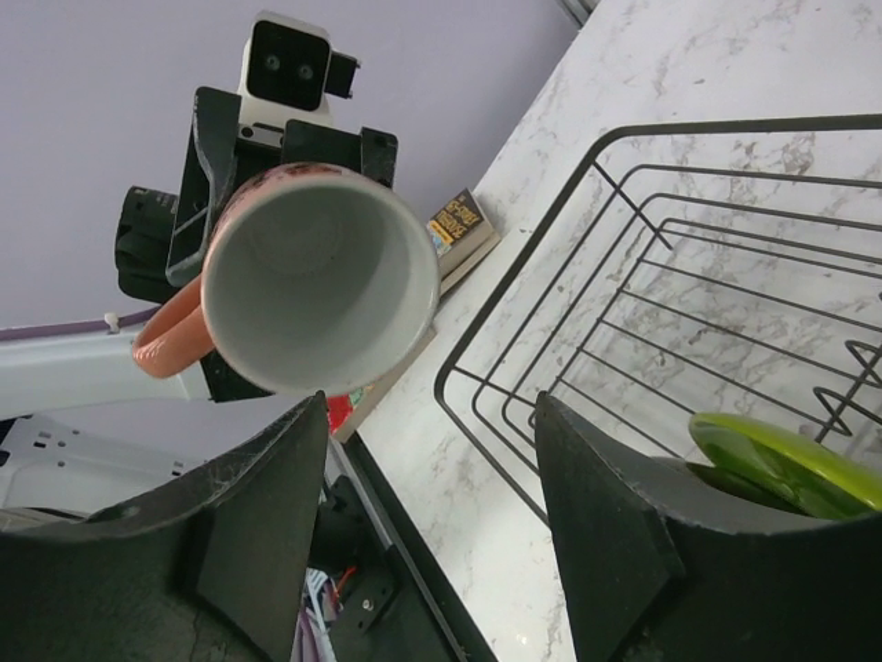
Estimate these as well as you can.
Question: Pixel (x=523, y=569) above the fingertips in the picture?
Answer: No.

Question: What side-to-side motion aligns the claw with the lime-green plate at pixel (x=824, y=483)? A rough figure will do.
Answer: 0.13m to the right.

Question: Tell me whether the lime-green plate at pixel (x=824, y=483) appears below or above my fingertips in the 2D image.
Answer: Below.

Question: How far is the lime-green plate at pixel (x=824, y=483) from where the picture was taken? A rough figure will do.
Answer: 0.18m.

